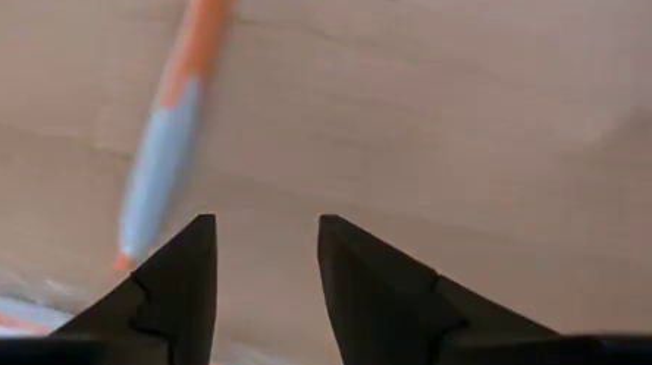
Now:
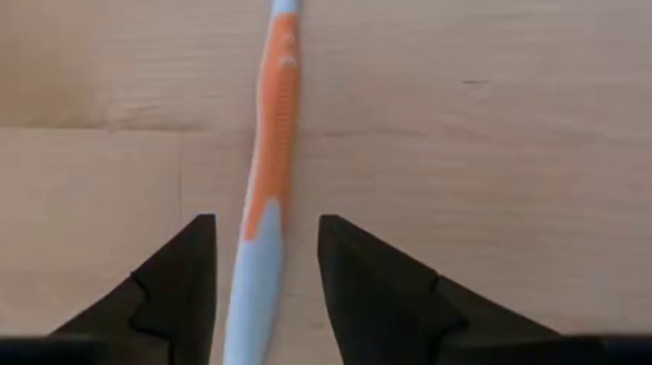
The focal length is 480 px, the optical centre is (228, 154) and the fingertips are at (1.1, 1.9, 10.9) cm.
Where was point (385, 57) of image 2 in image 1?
out of view
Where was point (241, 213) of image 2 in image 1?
[159, 80]
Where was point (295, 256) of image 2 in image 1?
[209, 131]
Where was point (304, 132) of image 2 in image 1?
[234, 17]
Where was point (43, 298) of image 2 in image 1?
out of view
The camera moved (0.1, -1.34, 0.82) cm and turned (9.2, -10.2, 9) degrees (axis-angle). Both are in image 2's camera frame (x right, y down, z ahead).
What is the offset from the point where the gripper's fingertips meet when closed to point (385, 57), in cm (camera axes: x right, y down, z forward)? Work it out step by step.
In image 1: out of view, so can't triangulate
Depth ≈ 12.6 cm
Right of the camera = (x − centre x) × depth ÷ focal length = (385 − 228) × 12.6 ÷ 480 = 4.1 cm
Down from the camera = (y − centre y) × depth ÷ focal length = (57 − 154) × 12.6 ÷ 480 = -2.5 cm
Offset = (right, down, depth) − fingertips = (4.1, -2.5, 12.6) − (1.1, 1.9, 10.9) = (3.0, -4.4, 1.7) cm
If I closed now, would that point be between the fingertips? no
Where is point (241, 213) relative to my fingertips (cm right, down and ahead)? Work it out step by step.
In image 1: (159, 80)
Lens distortion: small
Without the rotation = (159, 80) rotated by (-9.2, 10.2, -9) degrees = (241, 163)
Parallax in y = 163 − 213 = -50 px
Pixels from centre = 163 − 154 = 9 px
Depth = (focal length × move down − pixels from centre × move ahead) ÷ parallax = (480 × (-1.34) − 9 × 0.82) ÷ (-50) = (-643.2 − 7.38) ÷ (-50) = -650.58 ÷ (-50) = 13.0 cm
Right of the camera = (x − centre x) × depth ÷ focal length = (241 − 228) × 13.0 ÷ 480 = 0.4 cm
Down from the camera = (y − centre y) × depth ÷ focal length = (213 − 154) × 13.0 ÷ 480 = 1.6 cm
Offset = (right, down, depth) − fingertips = (0.4, 1.6, 13.0) − (1.1, 1.9, 10.9) = (-0.7, -0.3, 2.1) cm
If I closed now, would that point be between the fingertips? no
